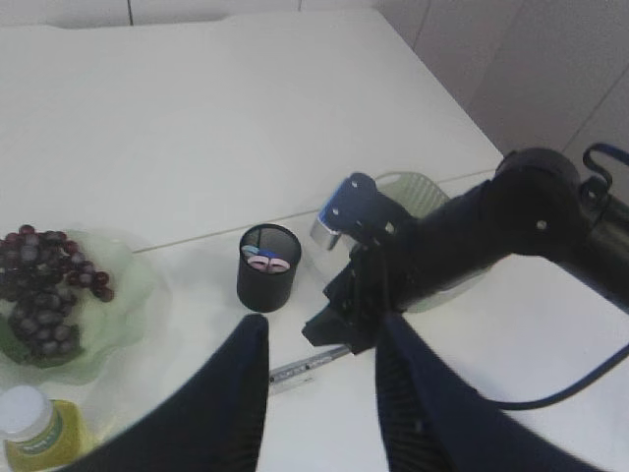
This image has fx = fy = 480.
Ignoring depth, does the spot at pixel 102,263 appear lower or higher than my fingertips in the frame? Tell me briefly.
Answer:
The spot at pixel 102,263 is higher in the frame.
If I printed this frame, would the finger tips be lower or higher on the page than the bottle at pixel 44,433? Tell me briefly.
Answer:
The finger tips are higher in the frame.
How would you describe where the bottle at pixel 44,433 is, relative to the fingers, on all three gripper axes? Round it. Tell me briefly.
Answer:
To get to the bottle at pixel 44,433: 0.22 meters left, 0.23 meters down and 0.20 meters forward.
